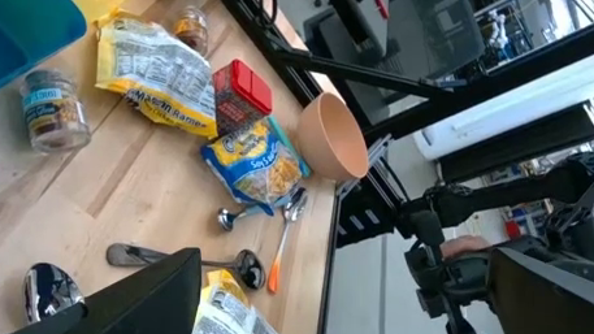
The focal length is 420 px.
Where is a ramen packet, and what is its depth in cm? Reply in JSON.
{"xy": [154, 70], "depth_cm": 40.3}
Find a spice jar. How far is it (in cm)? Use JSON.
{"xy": [52, 108], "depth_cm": 31.1}
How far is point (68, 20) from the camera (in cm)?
32.3
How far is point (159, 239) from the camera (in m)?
0.395
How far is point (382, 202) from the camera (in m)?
0.898
